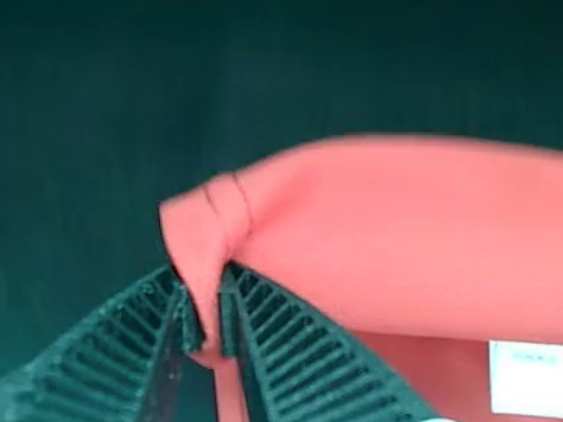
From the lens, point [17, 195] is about 0.179 meters away.
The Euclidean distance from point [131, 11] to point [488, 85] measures 0.107 meters.
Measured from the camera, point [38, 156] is 0.181 meters away.
